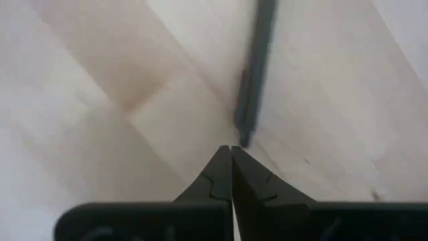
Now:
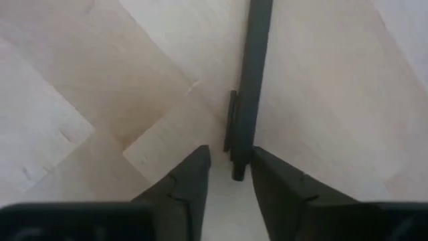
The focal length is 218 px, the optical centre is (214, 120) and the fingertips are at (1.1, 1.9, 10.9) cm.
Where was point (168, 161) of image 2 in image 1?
[169, 127]
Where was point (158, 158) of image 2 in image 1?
[161, 124]
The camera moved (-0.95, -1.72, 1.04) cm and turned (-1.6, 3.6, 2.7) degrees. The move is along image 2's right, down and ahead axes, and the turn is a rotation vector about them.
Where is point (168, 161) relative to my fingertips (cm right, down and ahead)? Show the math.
Same point in image 1: (169, 127)
Lens distortion: small
Corrected for the turn = (169, 127) rotated by (1.6, -3.6, -2.7) degrees = (155, 123)
Shift in y = 123 - 161 = -38 px
Pixels from centre = 123 - 120 = 3 px
Depth = (focal length × move down - pixels from centre × move ahead) / shift = (218 × (-1.72) - 3 × 1.04) / (-38) = (-374.96 - 3.12) / (-38) = -378.08 / (-38) = 9.9 cm
Right of the camera = (x - centre x) × depth / focal length = (168 - 214) × 9.9 / 218 = -2.1 cm
Down from the camera = (y - centre y) × depth / focal length = (161 - 120) × 9.9 / 218 = 1.9 cm
From the fingertips = (right, down, depth) - fingertips = (-2.1, 1.9, 9.9) - (1.1, 1.9, 10.9) = (-3.2, 0.0, -1.0) cm
Is that point where the fingertips would close? maybe
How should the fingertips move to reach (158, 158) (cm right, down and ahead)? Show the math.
Same point in image 1: (161, 124)
Lens distortion: small
Corrected for the turn = (161, 124) rotated by (1.6, -3.6, -2.7) degrees = (146, 121)
Shift in y = 121 - 158 = -37 px
Pixels from centre = 121 - 120 = 1 px
Depth = (focal length × move down - pixels from centre × move ahead) / shift = (218 × (-1.72) - 1 × 1.04) / (-37) = (-374.96 - 1.04) / (-37) = -376 / (-37) = 10.2 cm
Right of the camera = (x - centre x) × depth / focal length = (158 - 214) × 10.2 / 218 = -2.6 cm
Down from the camera = (y - centre y) × depth / focal length = (158 - 120) × 10.2 / 218 = 1.8 cm
From the fingertips = (right, down, depth) - fingertips = (-2.6, 1.8, 10.2) - (1.1, 1.9, 10.9) = (-3.7, -0.1, -0.7) cm
Is that point where the fingertips would close? maybe
